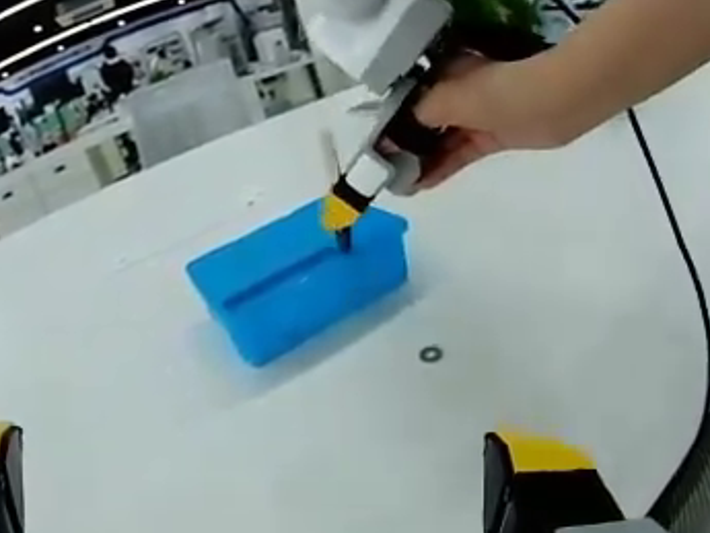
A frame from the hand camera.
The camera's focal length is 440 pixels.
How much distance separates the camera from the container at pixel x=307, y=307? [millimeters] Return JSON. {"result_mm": 323}
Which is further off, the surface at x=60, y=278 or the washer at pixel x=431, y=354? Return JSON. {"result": "surface at x=60, y=278"}
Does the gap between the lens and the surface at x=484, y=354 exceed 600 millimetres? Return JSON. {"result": false}
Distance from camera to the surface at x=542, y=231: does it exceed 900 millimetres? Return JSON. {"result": false}
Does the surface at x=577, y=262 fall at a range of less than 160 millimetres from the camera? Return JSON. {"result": false}
